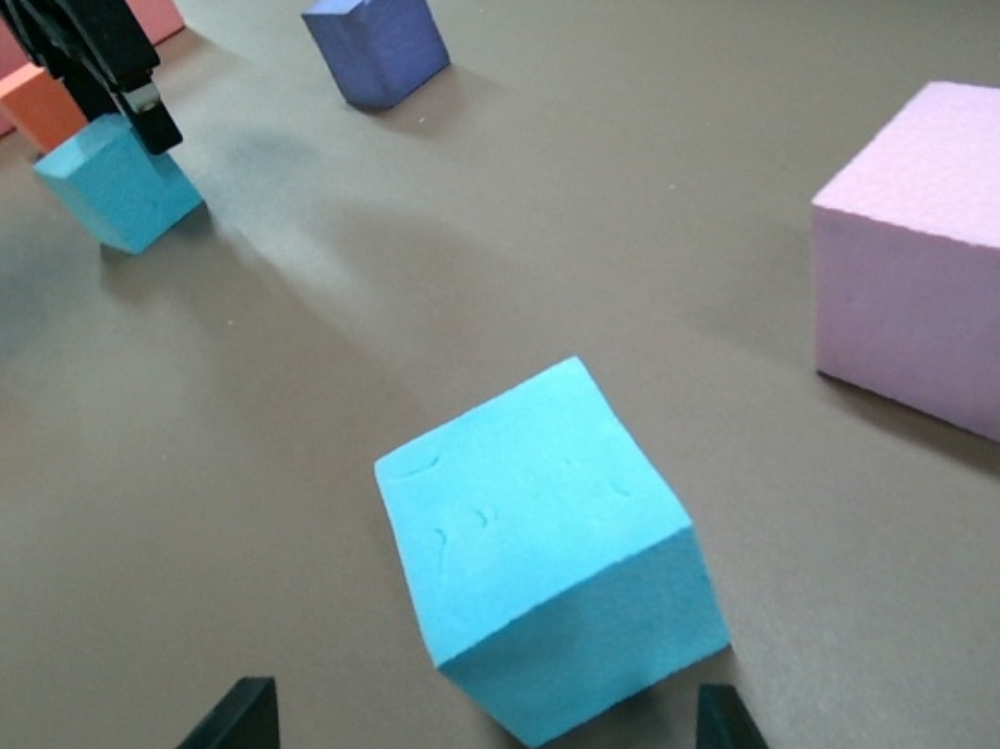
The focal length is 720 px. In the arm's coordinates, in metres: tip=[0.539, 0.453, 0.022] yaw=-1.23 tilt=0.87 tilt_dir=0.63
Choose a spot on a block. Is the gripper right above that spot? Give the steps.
Block: pixel (550, 554)
Where the gripper would land: (494, 698)
Offset right in the picture ≈ 0.023 m
Offset up in the picture ≈ 0.018 m
Picture right, in the arm's axes = (cos(yaw), sin(yaw)) = (cos(-1.23), sin(-1.23)) = (0.334, -0.942)
Picture up, in the arm's axes = (-sin(yaw), cos(yaw)) = (0.942, 0.334)
Move = offset right · picture right + offset up · picture up = 0.023 · (0.334, -0.942) + 0.018 · (0.942, 0.334) = (0.025, -0.016) m
Goal = tip + move = (0.539, 0.453) + (0.025, -0.016) = (0.564, 0.437) m
Distance to move = √(0.025² + (-0.016)²) = 0.030 m
Lined up (within 0.02 m)? 0.030 ≥ 0.02, so no
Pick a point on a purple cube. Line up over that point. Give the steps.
Purple cube: pixel (379, 39)
Where the gripper would land: (494, 698)
Offset right in the picture ≈ -0.088 m
Offset up in the picture ≈ 0.439 m
Picture right, in the arm's axes = (cos(yaw), sin(yaw)) = (cos(-1.23), sin(-1.23)) = (0.334, -0.942)
Picture up, in the arm's axes = (-sin(yaw), cos(yaw)) = (0.942, 0.334)
Move = offset right · picture right + offset up · picture up = -0.088 · (0.334, -0.942) + 0.439 · (0.942, 0.334) = (0.384, 0.230) m
Goal = tip + move = (0.539, 0.453) + (0.384, 0.230) = (0.923, 0.683) m
Distance to move = √(0.384² + 0.230²) = 0.448 m
Lined up already (within 0.02 m)? 0.448 ≥ 0.02, so no
